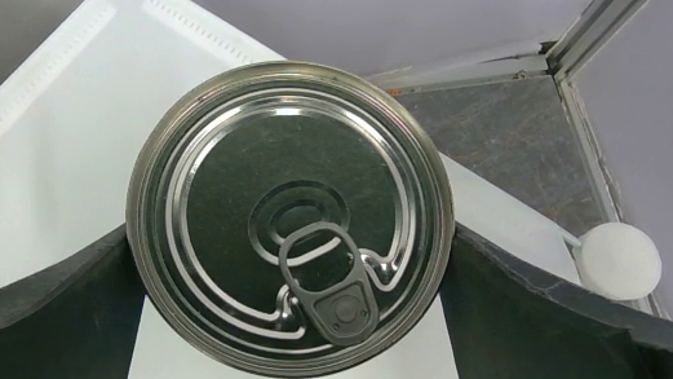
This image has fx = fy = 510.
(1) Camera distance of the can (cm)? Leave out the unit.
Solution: 12.2
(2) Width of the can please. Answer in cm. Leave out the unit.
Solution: 7.9
